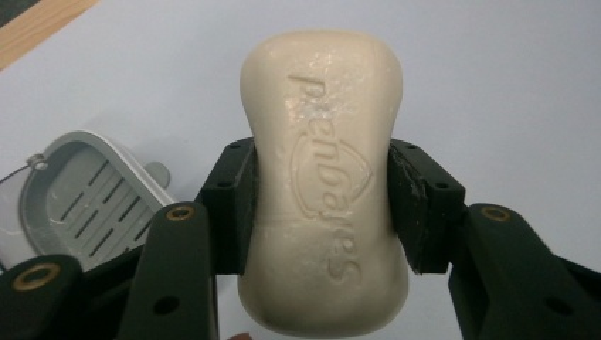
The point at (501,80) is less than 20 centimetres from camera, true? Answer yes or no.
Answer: No
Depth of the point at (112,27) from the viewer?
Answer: Approx. 25.9 centimetres
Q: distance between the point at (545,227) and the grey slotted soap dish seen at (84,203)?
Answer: Approx. 31.2 centimetres
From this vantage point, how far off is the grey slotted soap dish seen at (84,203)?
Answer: Approx. 19.5 centimetres
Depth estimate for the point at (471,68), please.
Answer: Approx. 23.9 centimetres
